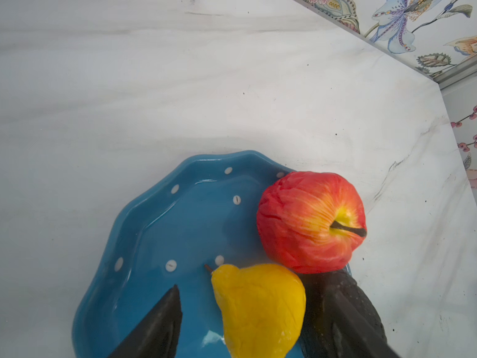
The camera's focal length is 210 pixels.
Prompt: If a printed copy of the photo were rotated by 180 degrees twice, where would the blue polka-dot fruit bowl at 152,231 be, left or right?
Response: left

Prompt: To crop the small yellow fruit at 258,315 out of the photo while keeping the red-yellow apple, which edge should you trim from: top or bottom?
Response: bottom

Prompt: If you pan a magnifier upward starting at the photo's bottom edge, which of the small yellow fruit at 258,315 or the red-yellow apple does it pass over first?
Response: the small yellow fruit

Prompt: Moving sideways at a steady speed, the blue polka-dot fruit bowl at 152,231 would exit the picture slowest by heading which way, left or right?
Response: right

